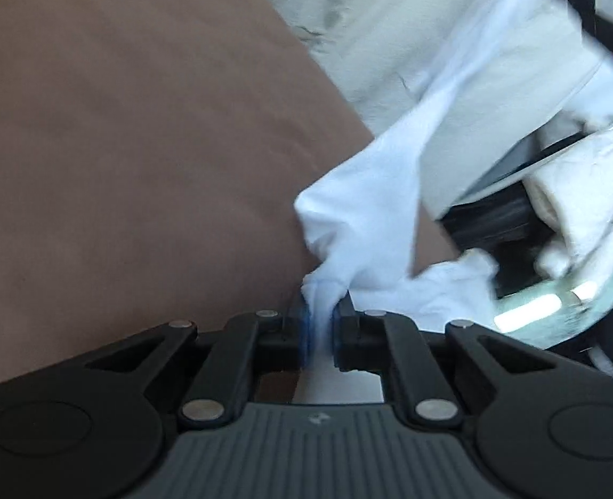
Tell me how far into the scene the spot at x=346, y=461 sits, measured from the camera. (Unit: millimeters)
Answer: Roughly 54 mm
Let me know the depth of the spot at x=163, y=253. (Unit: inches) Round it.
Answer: Roughly 7 in
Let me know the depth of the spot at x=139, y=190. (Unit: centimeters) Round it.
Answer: Roughly 19 cm
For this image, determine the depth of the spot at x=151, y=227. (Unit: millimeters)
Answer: Roughly 185 mm
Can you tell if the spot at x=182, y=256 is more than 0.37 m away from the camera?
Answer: Nope
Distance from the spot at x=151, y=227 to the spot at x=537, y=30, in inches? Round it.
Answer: Roughly 31 in
